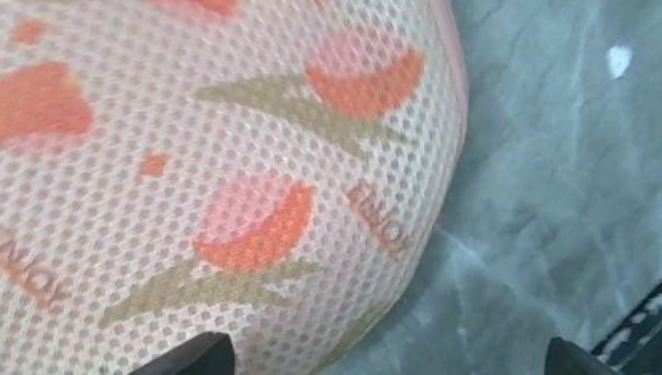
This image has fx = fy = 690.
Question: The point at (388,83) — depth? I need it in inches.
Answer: about 6.9 inches

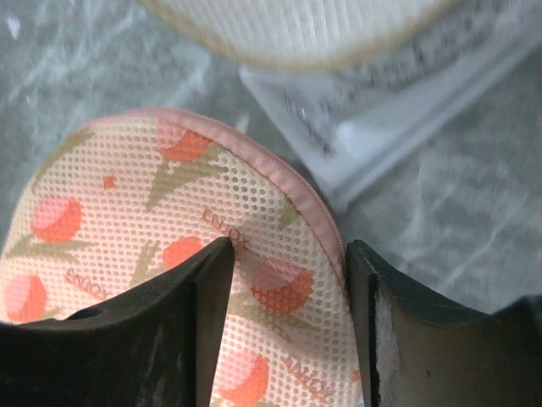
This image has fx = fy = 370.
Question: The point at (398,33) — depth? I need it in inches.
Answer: about 3.9 inches

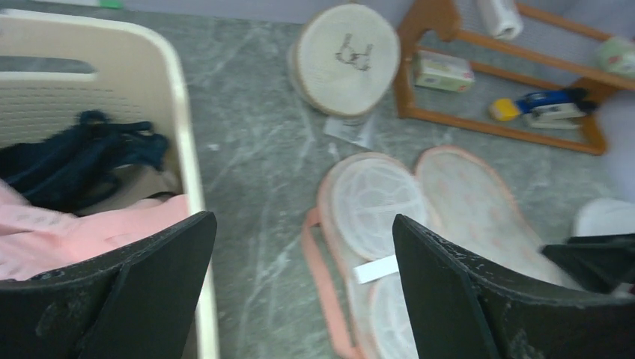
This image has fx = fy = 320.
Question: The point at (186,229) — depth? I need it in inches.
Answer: about 4.6 inches

